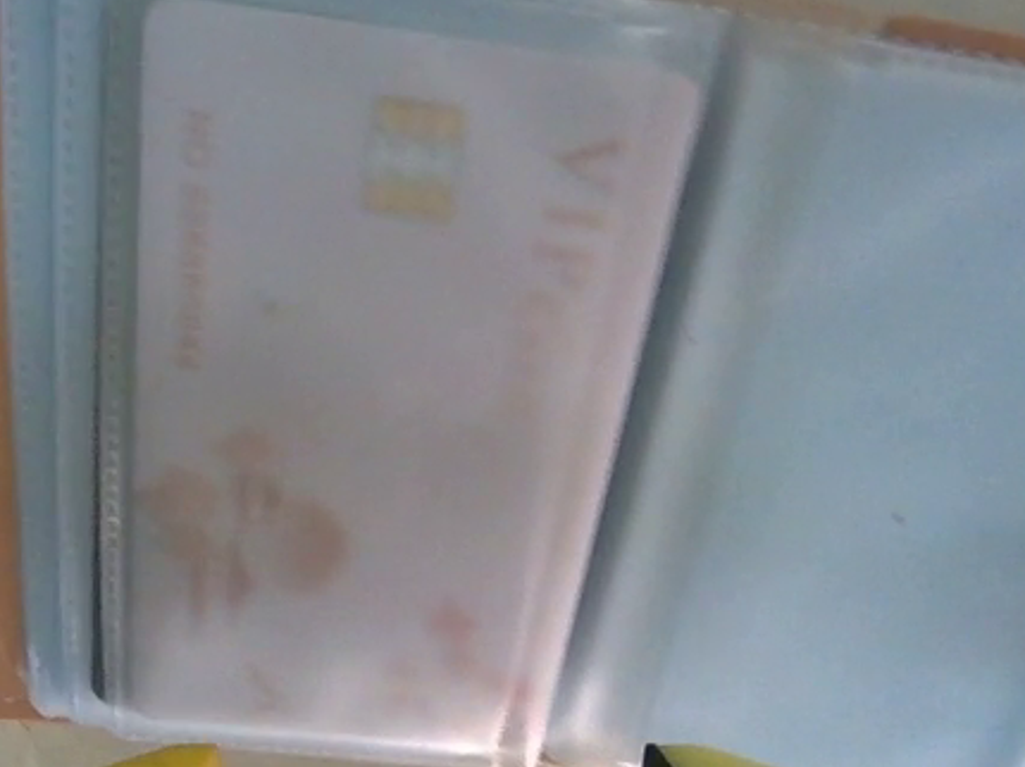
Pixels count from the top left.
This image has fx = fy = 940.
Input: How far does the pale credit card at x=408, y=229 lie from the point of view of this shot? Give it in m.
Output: 0.096 metres.
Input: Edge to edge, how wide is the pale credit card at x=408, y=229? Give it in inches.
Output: 2.1 inches.
